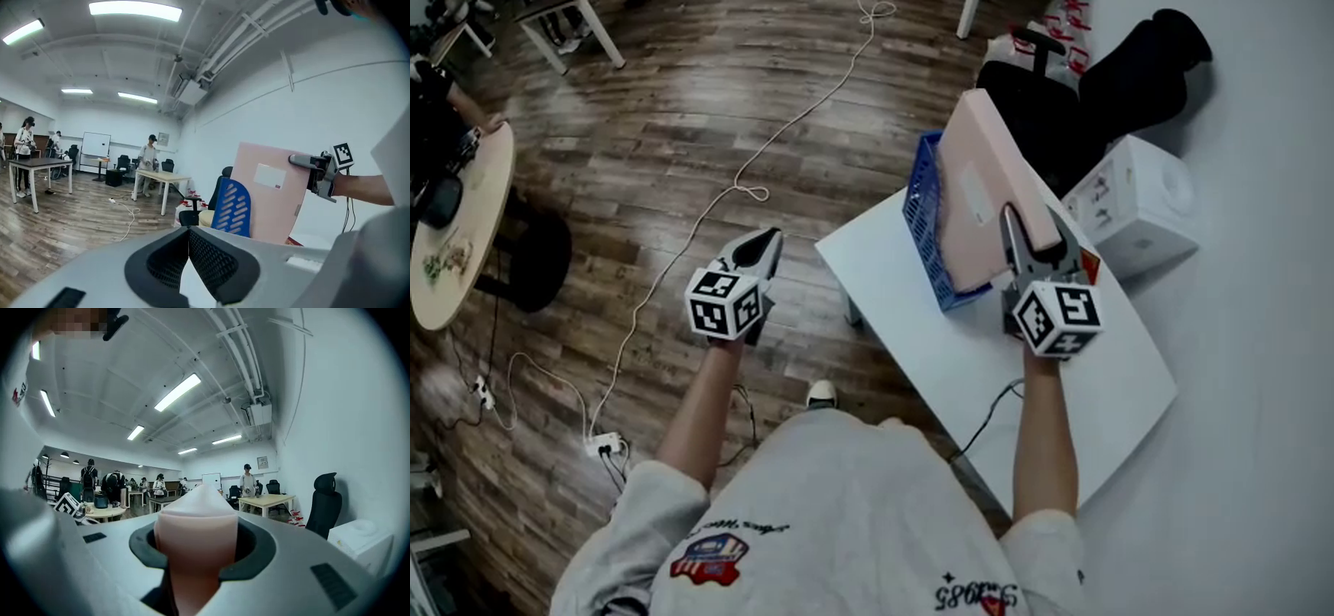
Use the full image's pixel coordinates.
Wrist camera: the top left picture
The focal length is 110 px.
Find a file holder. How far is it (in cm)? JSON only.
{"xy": [232, 207], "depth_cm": 34.8}
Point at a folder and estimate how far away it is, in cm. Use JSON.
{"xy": [271, 195], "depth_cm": 27.8}
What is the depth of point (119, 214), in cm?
176.5
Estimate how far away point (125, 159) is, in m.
4.134
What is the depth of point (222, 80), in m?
2.075
